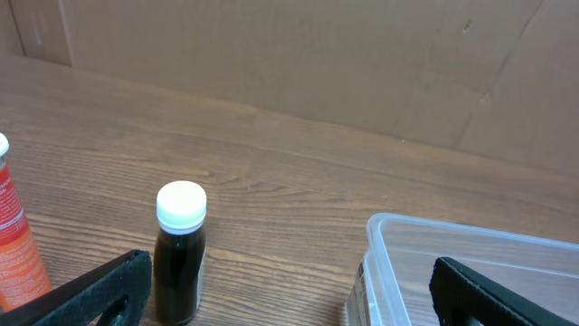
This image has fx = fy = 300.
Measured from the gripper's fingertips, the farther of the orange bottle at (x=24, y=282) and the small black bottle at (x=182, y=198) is the orange bottle.
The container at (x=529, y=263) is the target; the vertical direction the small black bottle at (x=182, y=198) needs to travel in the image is down.
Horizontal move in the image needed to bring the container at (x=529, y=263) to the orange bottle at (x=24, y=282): left.
